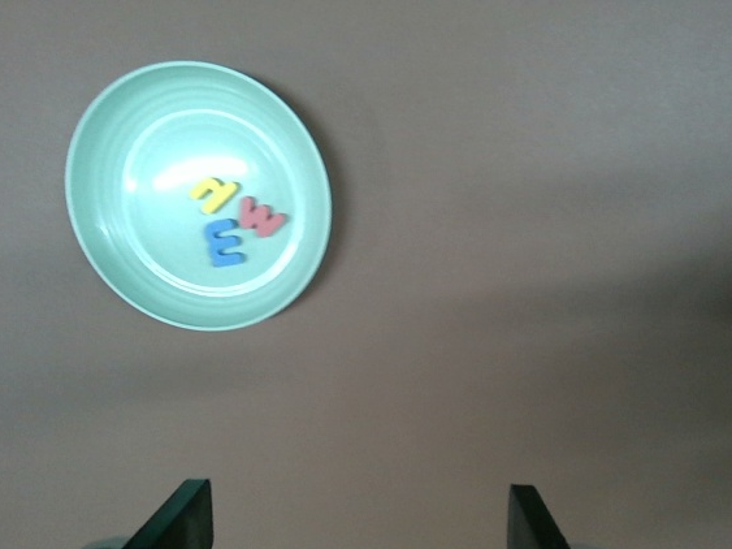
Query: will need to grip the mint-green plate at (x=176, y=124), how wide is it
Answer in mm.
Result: 200
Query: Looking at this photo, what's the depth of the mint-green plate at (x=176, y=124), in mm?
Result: 385
